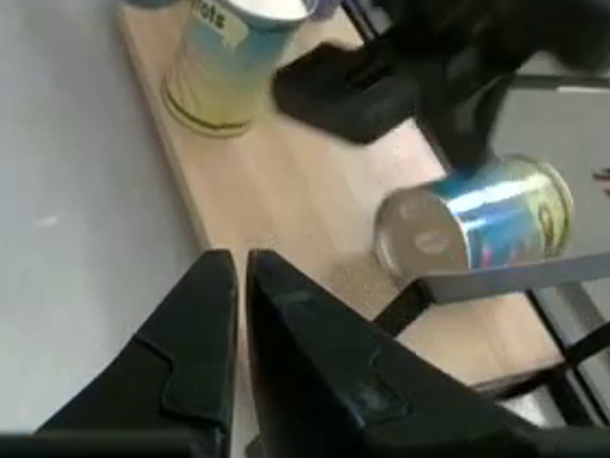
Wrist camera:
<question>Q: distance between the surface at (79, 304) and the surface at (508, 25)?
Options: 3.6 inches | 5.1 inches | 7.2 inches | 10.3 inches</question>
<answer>10.3 inches</answer>
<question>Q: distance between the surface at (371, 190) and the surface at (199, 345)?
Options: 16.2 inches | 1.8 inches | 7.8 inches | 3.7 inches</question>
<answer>16.2 inches</answer>
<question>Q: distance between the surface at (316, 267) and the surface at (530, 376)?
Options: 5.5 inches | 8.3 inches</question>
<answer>5.5 inches</answer>
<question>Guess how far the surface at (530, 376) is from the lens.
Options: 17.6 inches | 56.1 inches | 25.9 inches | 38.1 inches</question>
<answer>17.6 inches</answer>
